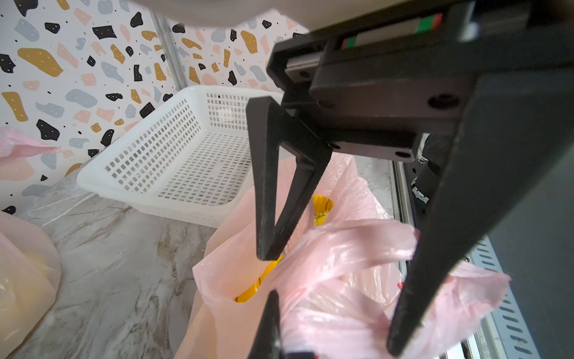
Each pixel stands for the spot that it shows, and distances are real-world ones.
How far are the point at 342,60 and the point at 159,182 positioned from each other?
44.4 centimetres

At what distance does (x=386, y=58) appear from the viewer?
66 millimetres

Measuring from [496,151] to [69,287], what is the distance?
467 millimetres

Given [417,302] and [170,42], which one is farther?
[170,42]

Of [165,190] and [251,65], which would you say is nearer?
[165,190]

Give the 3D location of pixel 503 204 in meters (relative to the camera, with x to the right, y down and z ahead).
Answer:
(0.053, 0.004, 0.048)

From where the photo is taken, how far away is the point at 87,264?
0.32 meters

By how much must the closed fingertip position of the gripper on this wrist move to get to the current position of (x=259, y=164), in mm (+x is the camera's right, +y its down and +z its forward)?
(-13, -61, 8)

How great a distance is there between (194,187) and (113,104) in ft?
1.17

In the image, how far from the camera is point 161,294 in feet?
0.95

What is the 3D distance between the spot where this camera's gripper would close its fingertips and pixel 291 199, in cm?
5.4

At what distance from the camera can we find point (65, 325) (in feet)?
0.87

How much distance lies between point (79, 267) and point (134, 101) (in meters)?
0.46

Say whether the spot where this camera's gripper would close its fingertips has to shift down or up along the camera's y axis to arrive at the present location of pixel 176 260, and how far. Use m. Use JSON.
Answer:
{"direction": "down", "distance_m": 0.061}

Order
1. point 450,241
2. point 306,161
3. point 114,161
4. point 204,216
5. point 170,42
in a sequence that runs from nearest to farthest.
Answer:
point 450,241, point 306,161, point 204,216, point 114,161, point 170,42

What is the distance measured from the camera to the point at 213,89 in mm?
502

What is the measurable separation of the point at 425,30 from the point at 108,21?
0.72 metres

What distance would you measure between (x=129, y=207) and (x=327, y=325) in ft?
1.47

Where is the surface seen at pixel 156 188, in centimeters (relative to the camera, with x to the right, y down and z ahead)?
(-26.0, 0.2, 41.1)

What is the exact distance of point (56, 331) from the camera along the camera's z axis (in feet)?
0.85

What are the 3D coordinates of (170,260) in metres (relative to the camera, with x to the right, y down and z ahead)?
(-0.182, 0.111, 0.324)

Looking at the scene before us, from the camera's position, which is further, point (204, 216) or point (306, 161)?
point (204, 216)

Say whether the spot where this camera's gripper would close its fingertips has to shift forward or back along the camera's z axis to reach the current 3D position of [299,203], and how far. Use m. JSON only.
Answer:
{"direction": "forward", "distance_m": 0.031}

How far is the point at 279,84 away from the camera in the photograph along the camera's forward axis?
113 mm

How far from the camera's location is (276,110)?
0.331ft

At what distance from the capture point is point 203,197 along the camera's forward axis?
0.40 metres

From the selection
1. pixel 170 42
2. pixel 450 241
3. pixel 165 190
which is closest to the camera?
pixel 450 241
